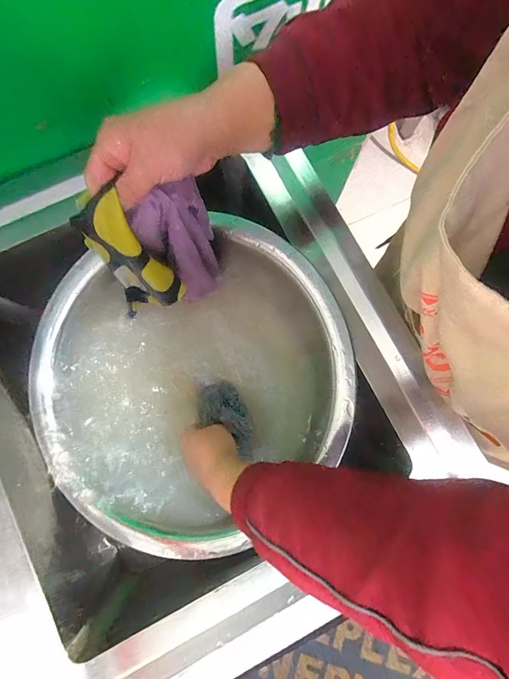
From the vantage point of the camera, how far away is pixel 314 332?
1.707 feet

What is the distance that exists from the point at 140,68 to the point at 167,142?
0.274 m

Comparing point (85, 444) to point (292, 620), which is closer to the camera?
point (292, 620)

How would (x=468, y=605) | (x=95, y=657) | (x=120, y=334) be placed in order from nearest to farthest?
(x=468, y=605)
(x=95, y=657)
(x=120, y=334)

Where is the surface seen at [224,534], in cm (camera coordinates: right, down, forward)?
(-3.8, 24.6, 41.8)

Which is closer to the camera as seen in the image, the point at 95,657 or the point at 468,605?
the point at 468,605

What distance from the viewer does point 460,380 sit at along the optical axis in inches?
8.48

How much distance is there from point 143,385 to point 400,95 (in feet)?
1.495

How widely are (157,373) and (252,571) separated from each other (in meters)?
0.282

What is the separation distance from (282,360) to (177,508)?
0.827ft

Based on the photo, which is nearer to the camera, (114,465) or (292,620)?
(292,620)

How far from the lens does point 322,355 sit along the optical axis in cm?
51.4

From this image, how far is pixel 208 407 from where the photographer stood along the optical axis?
18.66 inches

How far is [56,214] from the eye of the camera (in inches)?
16.07

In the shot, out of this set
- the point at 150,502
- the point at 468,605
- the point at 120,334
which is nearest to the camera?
the point at 468,605

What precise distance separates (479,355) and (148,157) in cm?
26.1

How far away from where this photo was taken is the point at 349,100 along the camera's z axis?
0.947ft

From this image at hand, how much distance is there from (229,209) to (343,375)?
0.929 feet

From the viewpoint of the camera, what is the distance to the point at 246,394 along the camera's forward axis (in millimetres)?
489

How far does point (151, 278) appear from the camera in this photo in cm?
35.2

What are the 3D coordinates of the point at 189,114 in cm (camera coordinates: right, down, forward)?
(-4.8, -16.5, 24.4)

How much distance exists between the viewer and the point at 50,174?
431 millimetres

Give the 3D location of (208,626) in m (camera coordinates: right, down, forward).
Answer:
(-0.047, 0.299, 0.344)
